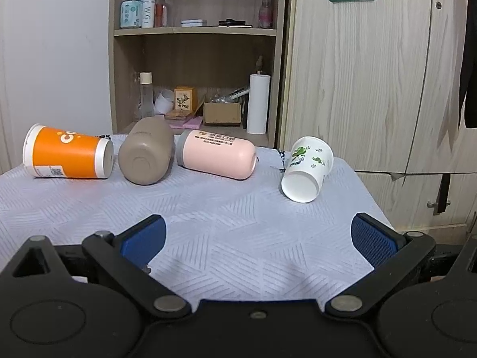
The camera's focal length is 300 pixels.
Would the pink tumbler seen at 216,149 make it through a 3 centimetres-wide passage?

no

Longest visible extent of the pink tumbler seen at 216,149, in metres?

0.128 metres

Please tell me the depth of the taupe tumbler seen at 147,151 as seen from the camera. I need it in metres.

0.391 metres

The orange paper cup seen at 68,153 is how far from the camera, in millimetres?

378 millimetres

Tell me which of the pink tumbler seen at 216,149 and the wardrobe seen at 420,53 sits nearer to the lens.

the pink tumbler

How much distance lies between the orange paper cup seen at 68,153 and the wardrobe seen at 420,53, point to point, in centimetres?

84.6 centimetres

